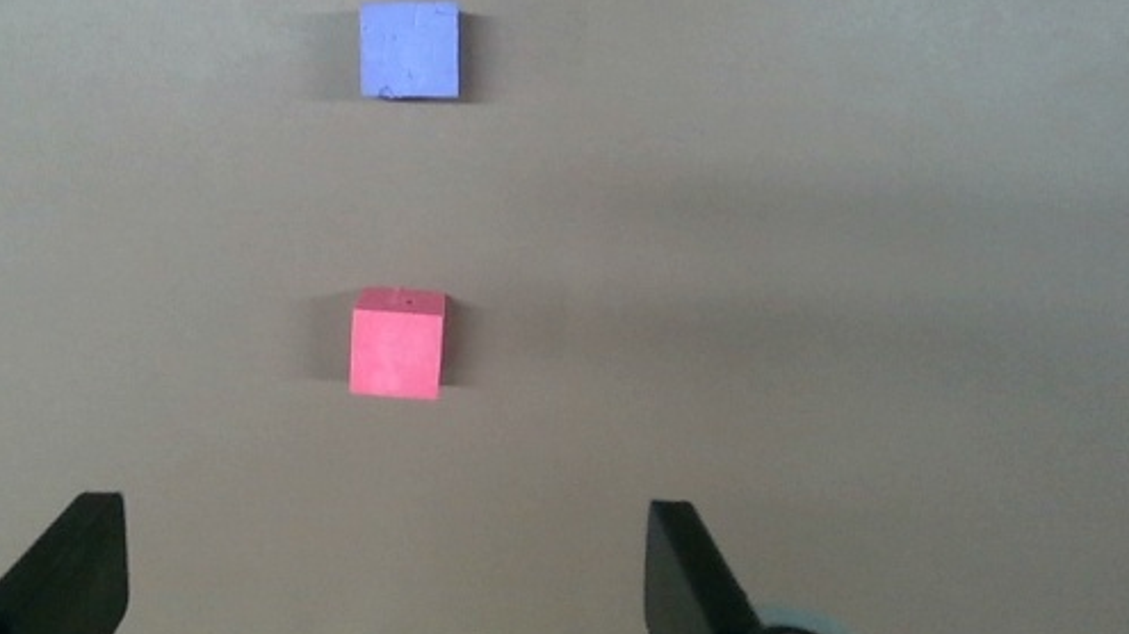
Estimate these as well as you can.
Do you think the pinkish-red cube at (395,340) is too wide for the gripper fingers if they open to 0.04 meters? Write 1 for yes and 0 for no.
1

Holding the camera still, in which sideways direction must the pinkish-red cube at (395,340) be moved to be centred in the image?
Right

Compared to the pinkish-red cube at (395,340), is the blue-purple cube at (409,49) down or up on screen?
Up

